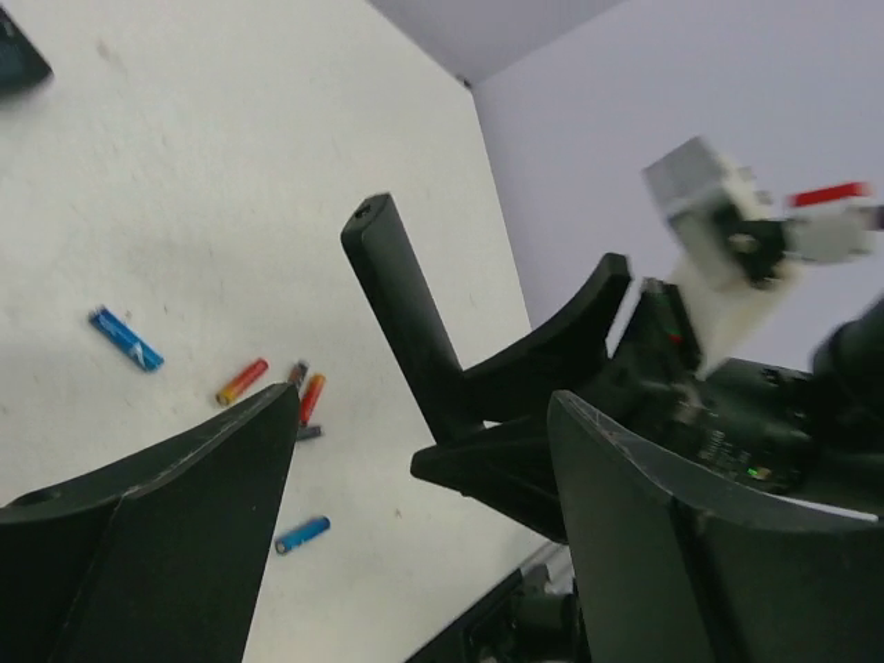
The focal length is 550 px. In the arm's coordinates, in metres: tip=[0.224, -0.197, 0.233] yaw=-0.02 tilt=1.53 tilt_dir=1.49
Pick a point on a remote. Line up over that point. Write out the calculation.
Remote: at (405, 318)
Spot straight below the gripper: (55, 517)
Offset right in the picture ≈ 0.033 m
Offset up in the picture ≈ 0.063 m
Picture right, in the arm's axes = (cos(yaw), sin(yaw)) = (cos(-0.02), sin(-0.02)) = (1.000, -0.020)
Picture up, in the arm's axes = (-sin(yaw), cos(yaw)) = (0.020, 1.000)
Move = offset right × picture right + offset up × picture up = 0.033 × (1.000, -0.020) + 0.063 × (0.020, 1.000) = (0.034, 0.062) m
New position = tip + move = (0.224, -0.197) + (0.034, 0.062) = (0.258, -0.135) m
Distance to move = √(0.034² + 0.062²) = 0.071 m
Lined up to begin with (within 0.02 m)? 0.071 ≥ 0.02, so no
